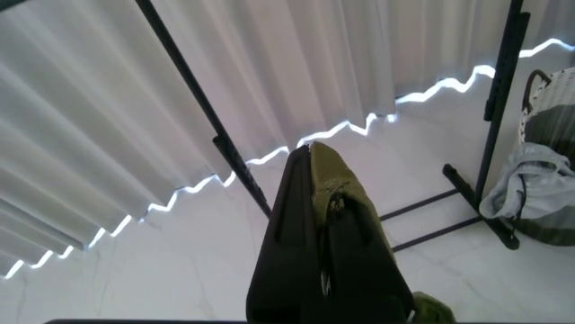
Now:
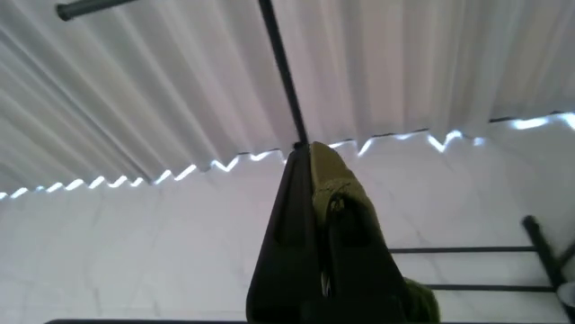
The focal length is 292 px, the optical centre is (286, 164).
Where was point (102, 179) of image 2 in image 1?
[21, 263]
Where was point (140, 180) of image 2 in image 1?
[70, 248]
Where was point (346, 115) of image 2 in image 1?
[270, 123]
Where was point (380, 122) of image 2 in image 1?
[303, 123]
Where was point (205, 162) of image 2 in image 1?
[140, 208]
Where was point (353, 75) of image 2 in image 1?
[265, 83]
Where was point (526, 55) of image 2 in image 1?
[401, 35]
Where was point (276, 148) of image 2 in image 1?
[212, 173]
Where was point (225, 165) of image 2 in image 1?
[165, 204]
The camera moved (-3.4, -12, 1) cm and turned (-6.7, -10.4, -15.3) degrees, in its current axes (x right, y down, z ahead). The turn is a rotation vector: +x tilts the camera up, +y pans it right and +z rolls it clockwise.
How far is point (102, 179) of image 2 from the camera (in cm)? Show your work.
Same point in image 1: (21, 263)
Lens distortion: small
Without the rotation = (21, 263) rotated by (6.7, 10.4, 15.3) degrees = (98, 161)
Parallax in y = 161 - 179 = -18 px
Pixels from centre = 161 - 164 = -3 px
Depth = (focal length * move down - pixels from centre * move ahead) / parallax = (292 * (-12) - (-3) * 1) / (-18) = (-3504 - (-3)) / (-18) = -3501 / (-18) = 194.5 cm
